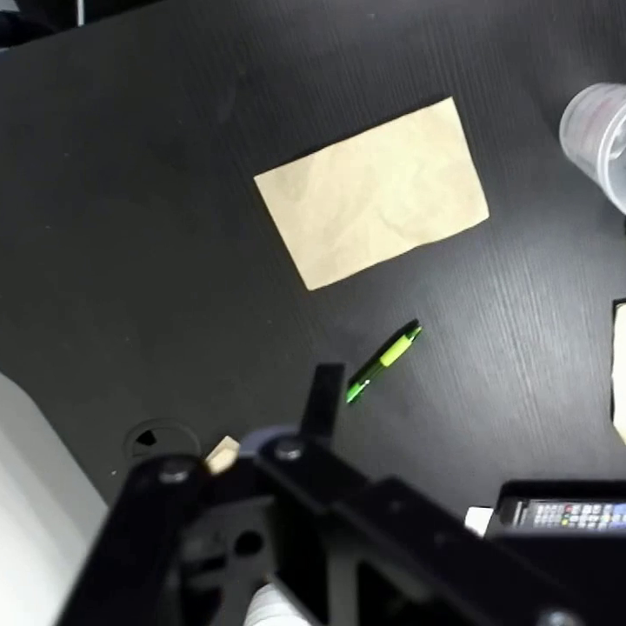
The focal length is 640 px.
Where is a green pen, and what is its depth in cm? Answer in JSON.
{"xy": [402, 344], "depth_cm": 57.1}
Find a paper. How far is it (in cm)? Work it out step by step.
Position in the image: (382, 194)
Edges: (280, 234), (470, 158)
Apparent size = √((470 − 280)² + (234 − 158)²) = 205 px
Real size ≈ 16.5 cm
Distance = focal length × real size ÷ apparent size = 640 × 16.5 ÷ 205 = 51.5 cm
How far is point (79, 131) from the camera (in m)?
0.463
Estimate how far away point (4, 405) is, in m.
0.700
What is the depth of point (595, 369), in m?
0.632
